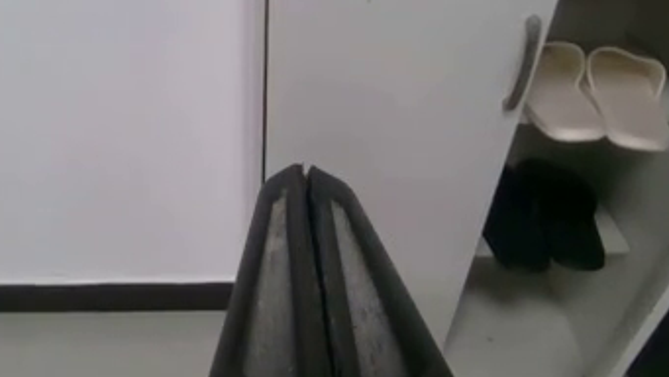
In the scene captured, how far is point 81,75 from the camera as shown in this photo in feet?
2.612

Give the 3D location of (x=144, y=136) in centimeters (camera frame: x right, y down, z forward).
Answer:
(-26.5, -7.2, 86.8)

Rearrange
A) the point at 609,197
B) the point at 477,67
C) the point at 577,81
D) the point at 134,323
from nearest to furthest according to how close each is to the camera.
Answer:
the point at 477,67 → the point at 577,81 → the point at 609,197 → the point at 134,323

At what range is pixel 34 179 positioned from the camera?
0.889 metres

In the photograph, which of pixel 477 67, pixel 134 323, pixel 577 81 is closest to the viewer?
pixel 477 67

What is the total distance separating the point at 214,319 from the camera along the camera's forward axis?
3.480ft

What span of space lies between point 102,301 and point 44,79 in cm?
42.9

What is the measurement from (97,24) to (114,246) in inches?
15.08

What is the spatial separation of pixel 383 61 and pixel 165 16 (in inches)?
13.61

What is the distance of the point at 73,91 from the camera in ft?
2.652

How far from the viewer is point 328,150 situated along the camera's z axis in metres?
0.590

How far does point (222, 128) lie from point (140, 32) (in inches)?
6.88

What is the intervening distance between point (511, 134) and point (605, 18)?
34.2 centimetres

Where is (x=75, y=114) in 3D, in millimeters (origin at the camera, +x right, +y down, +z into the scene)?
(-349, -99, 832)

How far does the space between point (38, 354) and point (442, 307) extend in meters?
0.666

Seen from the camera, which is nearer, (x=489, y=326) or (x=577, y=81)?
(x=577, y=81)

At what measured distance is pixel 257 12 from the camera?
48.7 cm

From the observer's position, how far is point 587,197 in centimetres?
88.0

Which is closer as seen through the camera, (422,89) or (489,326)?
(422,89)

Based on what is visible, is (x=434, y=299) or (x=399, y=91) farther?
(x=434, y=299)

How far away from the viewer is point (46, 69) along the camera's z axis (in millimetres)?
785

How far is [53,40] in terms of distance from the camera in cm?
76.2

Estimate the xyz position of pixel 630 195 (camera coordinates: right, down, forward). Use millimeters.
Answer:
(360, 10, 841)
